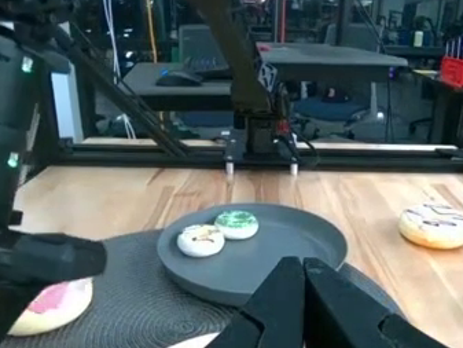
Q1. If I crop the image to keep only what lies left of the gripper, will the pale white-iced donut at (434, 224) still be in the crop?
A1. no

Q2. Suppose the pale white-iced donut was the goal and the gripper had been traveling to the left as the camera sees it. Has it overshot or stopped short?
A2. overshot

